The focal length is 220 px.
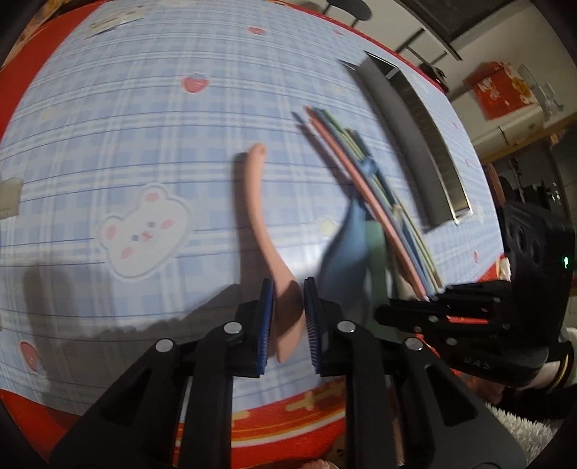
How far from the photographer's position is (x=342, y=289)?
0.533 feet

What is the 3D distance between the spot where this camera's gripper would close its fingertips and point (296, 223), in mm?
54

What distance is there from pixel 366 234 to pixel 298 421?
16.7 cm

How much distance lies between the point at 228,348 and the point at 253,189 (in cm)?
10.3

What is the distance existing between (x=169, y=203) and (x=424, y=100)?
57.3 cm

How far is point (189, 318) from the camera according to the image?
119 millimetres

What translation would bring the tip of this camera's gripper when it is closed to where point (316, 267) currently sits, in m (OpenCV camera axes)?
(0.021, -0.008, 0.034)

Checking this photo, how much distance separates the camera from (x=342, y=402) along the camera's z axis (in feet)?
0.478

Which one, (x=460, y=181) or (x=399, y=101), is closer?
(x=399, y=101)

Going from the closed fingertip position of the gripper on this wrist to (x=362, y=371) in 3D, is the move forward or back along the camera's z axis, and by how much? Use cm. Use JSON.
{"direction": "back", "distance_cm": 7.5}

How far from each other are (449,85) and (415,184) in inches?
81.84

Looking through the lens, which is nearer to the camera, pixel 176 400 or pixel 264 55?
pixel 176 400

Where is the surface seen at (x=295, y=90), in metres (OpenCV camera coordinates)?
(0.007, -0.151, 0.204)

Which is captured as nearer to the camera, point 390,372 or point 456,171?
point 390,372

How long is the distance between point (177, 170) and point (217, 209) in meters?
0.041

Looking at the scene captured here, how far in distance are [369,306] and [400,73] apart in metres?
0.381

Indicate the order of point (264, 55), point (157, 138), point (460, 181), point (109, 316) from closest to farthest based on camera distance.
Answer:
point (109, 316) → point (157, 138) → point (264, 55) → point (460, 181)

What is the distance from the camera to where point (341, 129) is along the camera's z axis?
0.209 meters

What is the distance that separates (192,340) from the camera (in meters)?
0.116

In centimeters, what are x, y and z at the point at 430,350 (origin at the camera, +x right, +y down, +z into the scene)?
(5.1, 4.3, 5.9)

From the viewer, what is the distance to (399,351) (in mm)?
65

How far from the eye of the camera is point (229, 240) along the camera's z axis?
142 mm

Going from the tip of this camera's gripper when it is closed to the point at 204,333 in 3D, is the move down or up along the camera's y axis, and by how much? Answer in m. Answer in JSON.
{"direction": "down", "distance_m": 0.028}

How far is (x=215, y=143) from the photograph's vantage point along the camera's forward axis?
0.153 metres

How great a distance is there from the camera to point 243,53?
0.190 metres

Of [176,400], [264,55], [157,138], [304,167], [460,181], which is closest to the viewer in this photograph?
[176,400]

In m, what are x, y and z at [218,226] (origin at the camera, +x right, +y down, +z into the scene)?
(-0.046, -0.003, 0.141)
